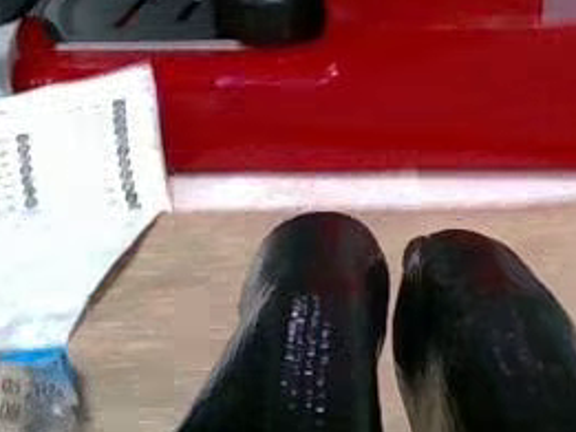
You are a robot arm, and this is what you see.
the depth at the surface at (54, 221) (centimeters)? approximately 27 centimeters
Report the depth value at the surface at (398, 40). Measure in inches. approximately 11 inches
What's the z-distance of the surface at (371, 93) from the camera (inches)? approximately 11 inches
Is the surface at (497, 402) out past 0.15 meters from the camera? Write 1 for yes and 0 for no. 0
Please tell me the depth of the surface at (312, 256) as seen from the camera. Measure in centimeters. approximately 9 centimeters
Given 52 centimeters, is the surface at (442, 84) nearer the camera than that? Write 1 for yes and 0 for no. 1
